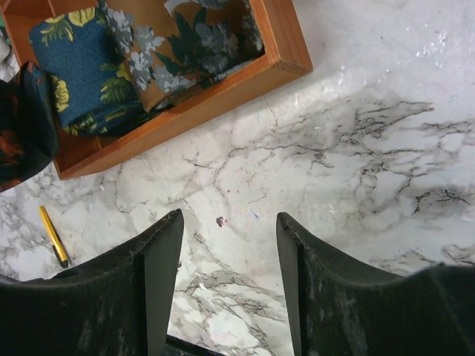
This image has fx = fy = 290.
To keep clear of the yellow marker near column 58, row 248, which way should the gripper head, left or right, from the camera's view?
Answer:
Right.
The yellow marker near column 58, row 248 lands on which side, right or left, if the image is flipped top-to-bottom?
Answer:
Left.
